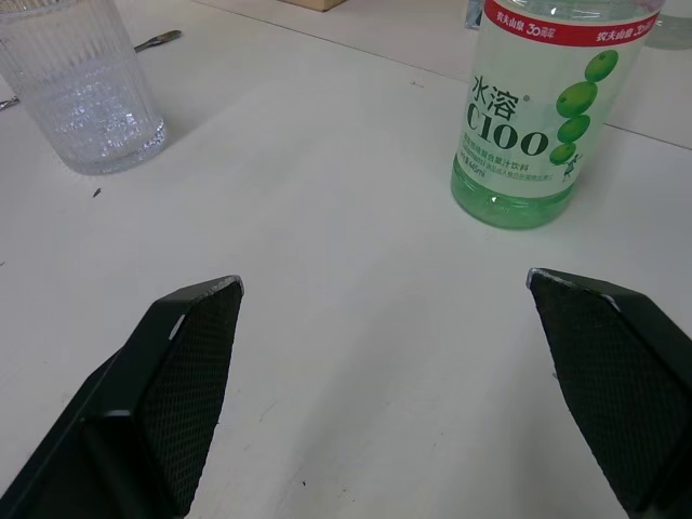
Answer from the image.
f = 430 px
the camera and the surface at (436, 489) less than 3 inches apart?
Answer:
No
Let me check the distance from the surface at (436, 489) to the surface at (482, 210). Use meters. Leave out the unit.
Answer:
0.131
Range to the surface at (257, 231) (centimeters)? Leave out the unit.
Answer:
22.2
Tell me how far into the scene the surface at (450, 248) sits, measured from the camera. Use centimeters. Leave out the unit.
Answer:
21.1
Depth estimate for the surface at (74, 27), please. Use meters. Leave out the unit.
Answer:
0.204
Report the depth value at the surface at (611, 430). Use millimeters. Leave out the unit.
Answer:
72
